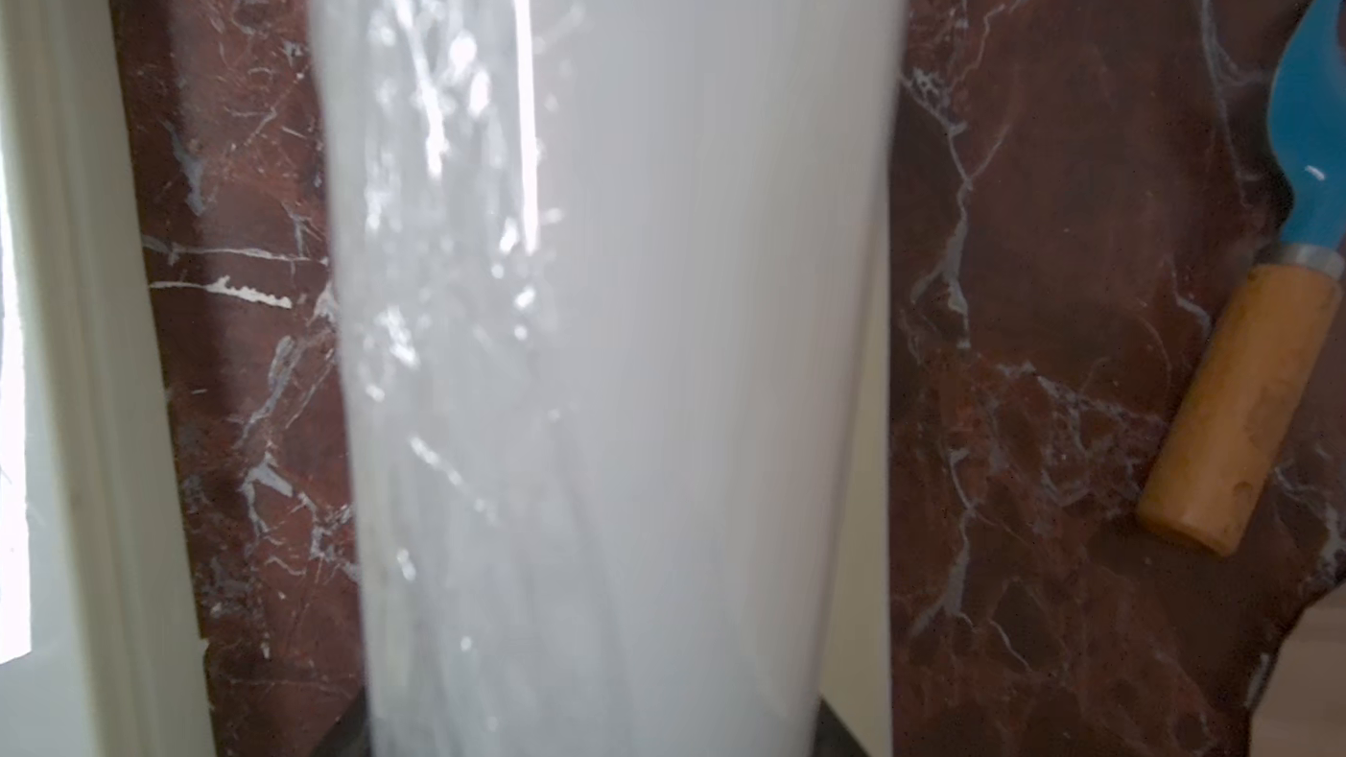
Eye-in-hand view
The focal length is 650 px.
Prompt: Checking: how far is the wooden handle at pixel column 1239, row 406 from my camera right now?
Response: 180 mm

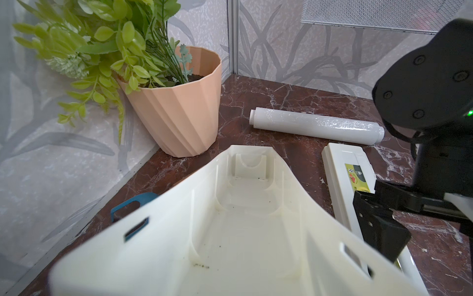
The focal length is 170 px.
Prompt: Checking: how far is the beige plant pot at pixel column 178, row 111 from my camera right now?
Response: 295 mm

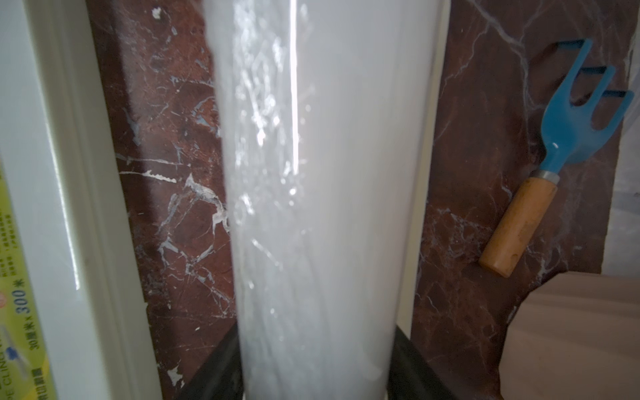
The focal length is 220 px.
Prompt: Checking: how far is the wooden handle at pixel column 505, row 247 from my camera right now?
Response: 179 mm

